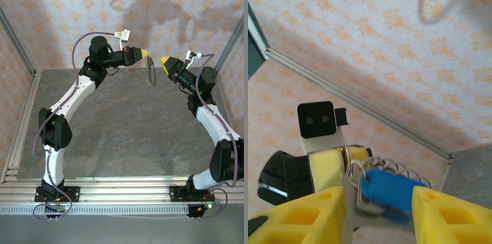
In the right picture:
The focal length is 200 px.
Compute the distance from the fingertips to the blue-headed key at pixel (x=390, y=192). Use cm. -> 4
